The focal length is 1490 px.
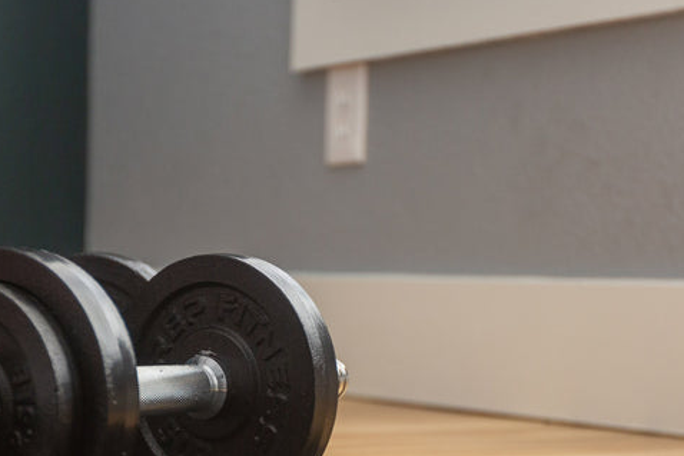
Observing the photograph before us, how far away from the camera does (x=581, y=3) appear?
1873mm

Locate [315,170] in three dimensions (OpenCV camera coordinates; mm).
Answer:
(-42, -92, 2416)

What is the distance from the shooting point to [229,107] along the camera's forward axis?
8.66 feet

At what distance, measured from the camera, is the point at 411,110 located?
2218 millimetres

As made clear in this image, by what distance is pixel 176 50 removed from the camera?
9.23 feet

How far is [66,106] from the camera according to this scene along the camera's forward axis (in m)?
3.08

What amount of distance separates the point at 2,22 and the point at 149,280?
202 centimetres

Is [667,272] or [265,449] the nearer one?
[265,449]

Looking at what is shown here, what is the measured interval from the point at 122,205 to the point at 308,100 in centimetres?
68

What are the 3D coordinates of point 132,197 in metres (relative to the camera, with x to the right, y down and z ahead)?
(-0.41, -0.06, 2.94)

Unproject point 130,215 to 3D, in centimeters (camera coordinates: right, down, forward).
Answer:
(-41, -2, 294)

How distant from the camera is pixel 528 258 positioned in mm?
1997

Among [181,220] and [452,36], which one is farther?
[181,220]

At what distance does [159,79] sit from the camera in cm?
287

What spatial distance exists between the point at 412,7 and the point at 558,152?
342mm

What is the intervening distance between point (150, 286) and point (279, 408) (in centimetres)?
16

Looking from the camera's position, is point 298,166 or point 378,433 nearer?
point 378,433

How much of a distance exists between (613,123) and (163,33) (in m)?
1.22

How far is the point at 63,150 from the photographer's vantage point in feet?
10.1

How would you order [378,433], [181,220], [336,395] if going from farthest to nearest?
[181,220] → [378,433] → [336,395]

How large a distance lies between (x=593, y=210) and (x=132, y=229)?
125 centimetres

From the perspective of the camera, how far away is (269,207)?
252 cm

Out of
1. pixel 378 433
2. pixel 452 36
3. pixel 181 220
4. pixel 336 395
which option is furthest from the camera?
pixel 181 220
